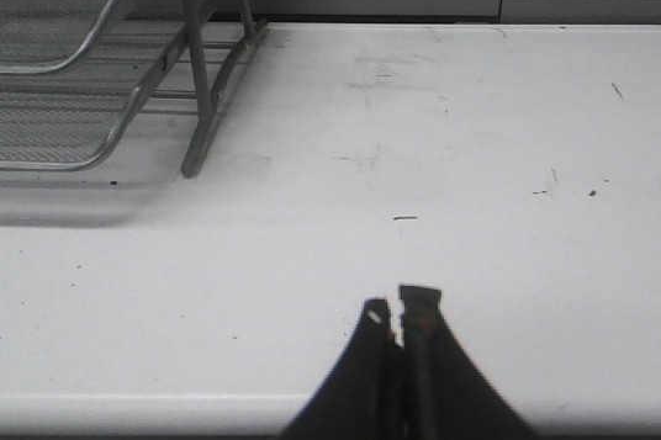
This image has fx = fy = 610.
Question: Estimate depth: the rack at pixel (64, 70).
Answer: 0.329 m

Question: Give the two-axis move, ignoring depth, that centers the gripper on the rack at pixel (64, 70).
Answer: left 0.180 m, up 0.009 m

